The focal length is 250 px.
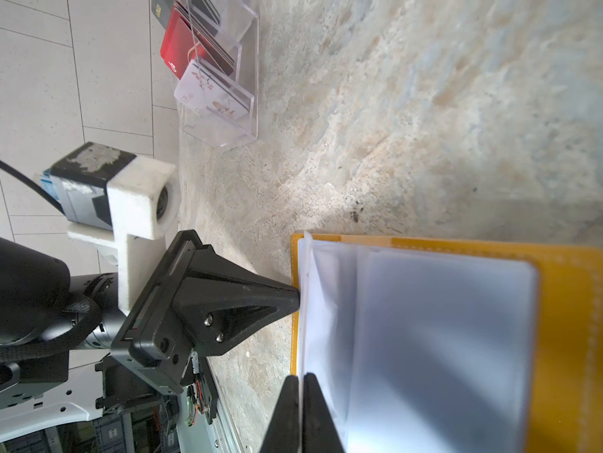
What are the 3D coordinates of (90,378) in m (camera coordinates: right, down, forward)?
(-0.300, 0.201, 0.340)

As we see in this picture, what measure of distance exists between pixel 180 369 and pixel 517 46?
223 millimetres

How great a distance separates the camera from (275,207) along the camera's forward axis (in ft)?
0.713

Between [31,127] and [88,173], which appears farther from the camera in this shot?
[31,127]

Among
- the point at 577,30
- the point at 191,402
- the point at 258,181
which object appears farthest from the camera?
the point at 191,402

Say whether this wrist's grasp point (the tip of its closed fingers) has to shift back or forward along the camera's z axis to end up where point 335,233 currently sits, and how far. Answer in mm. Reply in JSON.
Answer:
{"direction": "forward", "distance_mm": 66}

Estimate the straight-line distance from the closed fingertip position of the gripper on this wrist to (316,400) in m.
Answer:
0.021

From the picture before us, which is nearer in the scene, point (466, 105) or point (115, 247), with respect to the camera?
point (466, 105)

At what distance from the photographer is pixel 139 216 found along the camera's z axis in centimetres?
11.8

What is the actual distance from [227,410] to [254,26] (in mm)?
431

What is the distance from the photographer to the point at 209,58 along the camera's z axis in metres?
0.211

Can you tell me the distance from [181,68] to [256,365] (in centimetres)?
29.4

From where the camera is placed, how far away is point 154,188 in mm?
117

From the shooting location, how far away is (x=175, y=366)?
0.523ft

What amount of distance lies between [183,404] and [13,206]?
554mm

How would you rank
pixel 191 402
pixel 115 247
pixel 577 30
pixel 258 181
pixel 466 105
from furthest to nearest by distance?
pixel 191 402 > pixel 258 181 > pixel 115 247 > pixel 466 105 > pixel 577 30

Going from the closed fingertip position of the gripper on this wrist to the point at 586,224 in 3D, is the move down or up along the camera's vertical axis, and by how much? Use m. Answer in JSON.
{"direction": "up", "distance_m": 0.057}

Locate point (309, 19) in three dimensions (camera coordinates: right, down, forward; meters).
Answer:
(0.005, -0.123, 0.172)

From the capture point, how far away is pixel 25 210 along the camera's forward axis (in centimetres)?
49.6

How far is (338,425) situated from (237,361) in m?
0.215

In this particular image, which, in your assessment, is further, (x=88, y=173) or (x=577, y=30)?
(x=88, y=173)

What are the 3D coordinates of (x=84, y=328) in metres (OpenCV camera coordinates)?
(-0.149, 0.065, 0.166)

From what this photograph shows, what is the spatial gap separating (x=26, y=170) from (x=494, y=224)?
0.725 metres

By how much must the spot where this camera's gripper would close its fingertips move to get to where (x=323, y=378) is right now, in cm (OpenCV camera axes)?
(1.5, 2.0, 4.1)

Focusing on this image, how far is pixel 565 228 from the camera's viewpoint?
76mm

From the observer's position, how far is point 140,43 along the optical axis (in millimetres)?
516

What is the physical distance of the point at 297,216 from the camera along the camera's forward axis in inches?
7.48
